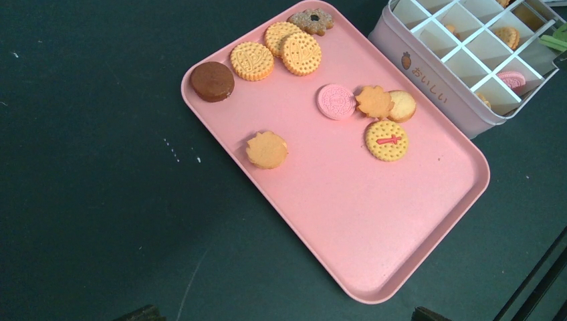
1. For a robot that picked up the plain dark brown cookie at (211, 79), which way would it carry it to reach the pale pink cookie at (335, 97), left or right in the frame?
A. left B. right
B. right
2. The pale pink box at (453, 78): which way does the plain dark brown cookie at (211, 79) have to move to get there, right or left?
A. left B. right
B. right
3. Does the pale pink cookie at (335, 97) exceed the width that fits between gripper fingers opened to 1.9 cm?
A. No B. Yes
B. Yes
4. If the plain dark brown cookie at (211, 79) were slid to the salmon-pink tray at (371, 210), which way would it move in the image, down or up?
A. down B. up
A. down
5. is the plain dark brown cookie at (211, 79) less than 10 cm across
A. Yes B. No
A. Yes
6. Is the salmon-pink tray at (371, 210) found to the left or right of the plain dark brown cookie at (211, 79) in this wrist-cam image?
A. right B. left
A. right
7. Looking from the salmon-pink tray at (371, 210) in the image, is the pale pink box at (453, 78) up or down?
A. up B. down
A. up
